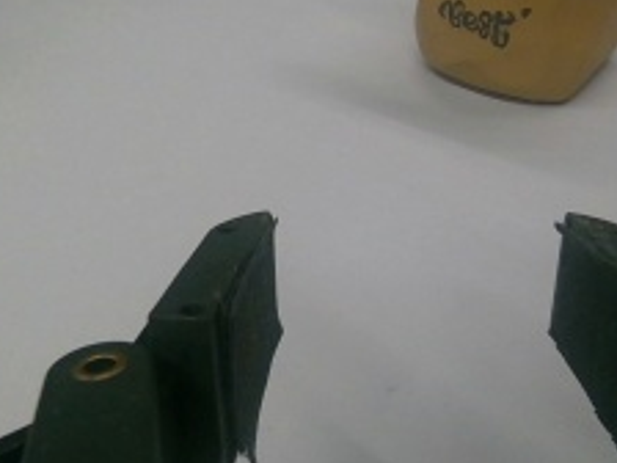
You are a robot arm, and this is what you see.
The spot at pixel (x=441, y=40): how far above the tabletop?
21 mm
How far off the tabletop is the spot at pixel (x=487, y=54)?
22 mm
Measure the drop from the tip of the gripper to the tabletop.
56 mm
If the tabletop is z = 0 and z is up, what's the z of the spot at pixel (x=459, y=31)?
28 mm
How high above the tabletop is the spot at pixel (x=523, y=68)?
19 mm
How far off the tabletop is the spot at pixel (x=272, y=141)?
0 mm
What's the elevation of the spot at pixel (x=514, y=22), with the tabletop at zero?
37 mm
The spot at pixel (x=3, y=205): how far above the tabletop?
0 mm
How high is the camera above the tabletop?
142 mm
